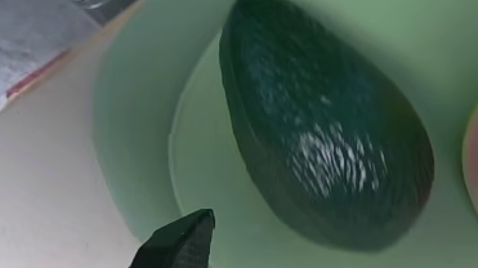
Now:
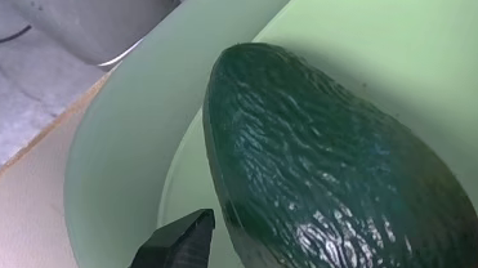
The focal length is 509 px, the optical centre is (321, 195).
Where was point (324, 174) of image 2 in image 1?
[322, 98]
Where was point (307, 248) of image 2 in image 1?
[307, 153]
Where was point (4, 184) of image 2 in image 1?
[39, 101]
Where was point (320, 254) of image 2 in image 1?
[317, 158]
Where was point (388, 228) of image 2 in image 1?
[369, 142]
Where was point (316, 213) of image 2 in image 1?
[315, 126]
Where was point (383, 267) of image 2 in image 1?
[362, 170]
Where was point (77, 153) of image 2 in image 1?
[105, 78]
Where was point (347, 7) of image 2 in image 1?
out of view
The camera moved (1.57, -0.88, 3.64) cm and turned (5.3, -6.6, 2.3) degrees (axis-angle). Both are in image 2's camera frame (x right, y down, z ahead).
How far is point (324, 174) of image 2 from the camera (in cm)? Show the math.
In image 1: (322, 98)
Lens distortion: small
With the camera's turn undone = (322, 98) rotated by (-5.3, 6.6, -2.3) degrees = (378, 145)
Disparity in x = 378 - 324 = 54 px
Pixels from centre = 378 - 321 = 57 px
Depth = (focal length * move right - pixels from centre * move ahead) / disparity = (509 * 1.57 - 57 * 3.64) / 54 = (799.13 - 207.48) / 54 = 591.65 / 54 = 11.0 cm
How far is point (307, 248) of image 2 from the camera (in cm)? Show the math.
In image 1: (307, 153)
Lens distortion: small
With the camera's turn undone = (307, 153) rotated by (-5.3, 6.6, -2.3) degrees = (365, 200)
Disparity in x = 365 - 307 = 58 px
Pixels from centre = 365 - 321 = 44 px
Depth = (focal length * move right - pixels from centre * move ahead) / disparity = (509 * 1.57 - 44 * 3.64) / 58 = (799.13 - 160.16) / 58 = 638.97 / 58 = 11.0 cm
